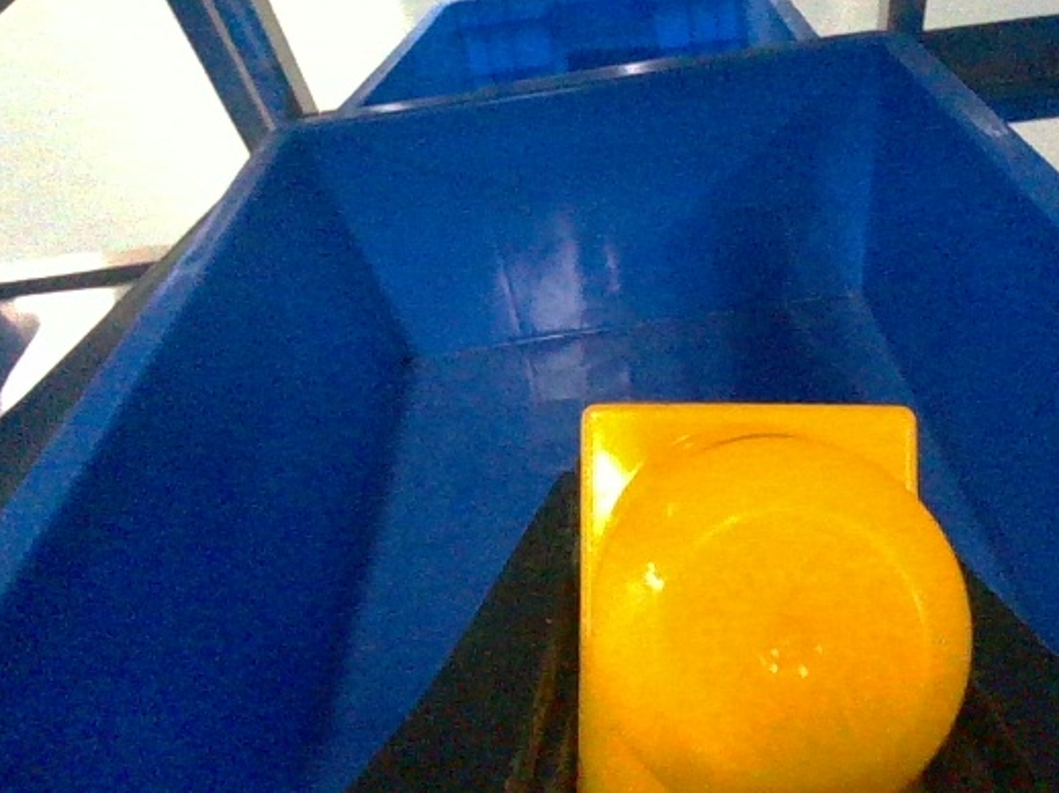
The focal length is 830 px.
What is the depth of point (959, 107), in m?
0.36
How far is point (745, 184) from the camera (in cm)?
48.8
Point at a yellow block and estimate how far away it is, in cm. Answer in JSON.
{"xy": [765, 610], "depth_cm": 6.2}
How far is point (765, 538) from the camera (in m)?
0.06
